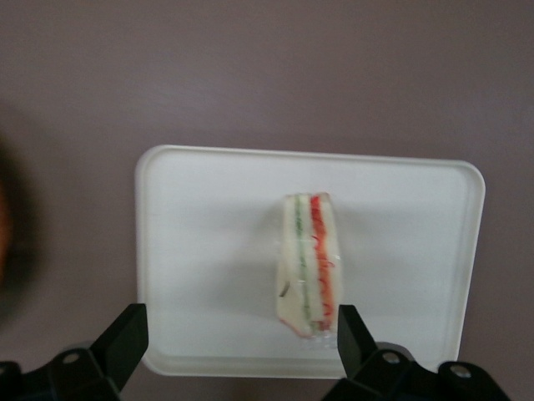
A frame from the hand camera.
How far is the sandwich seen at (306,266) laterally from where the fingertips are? Right by 0.047 meters
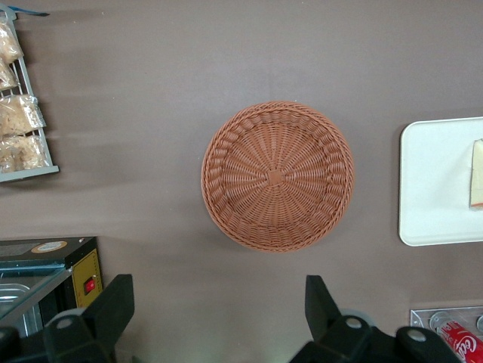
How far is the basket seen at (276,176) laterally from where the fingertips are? Right by 0.082 meters
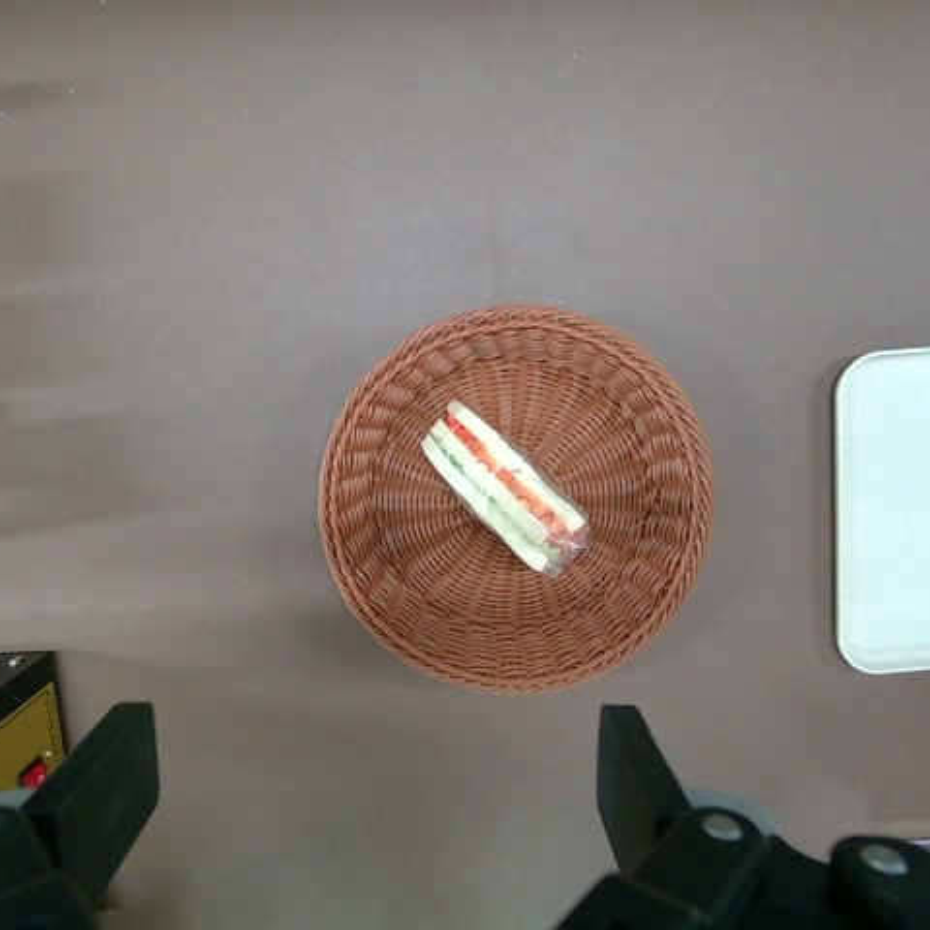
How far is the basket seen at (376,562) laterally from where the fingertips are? Left by 0.035 meters
